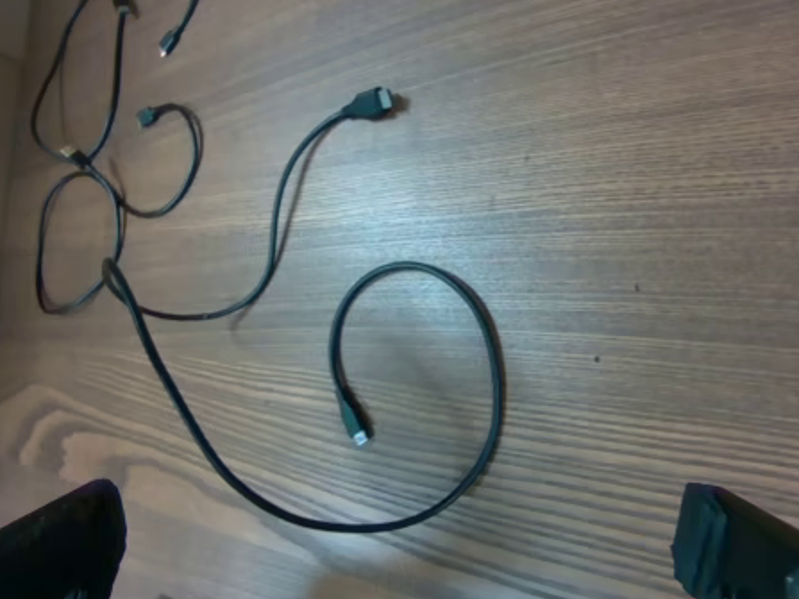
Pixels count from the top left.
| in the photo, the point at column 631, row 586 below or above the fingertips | Below |
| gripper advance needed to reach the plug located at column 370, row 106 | 15.9 inches |
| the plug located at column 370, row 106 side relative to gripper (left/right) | Left |
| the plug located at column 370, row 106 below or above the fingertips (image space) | Above |
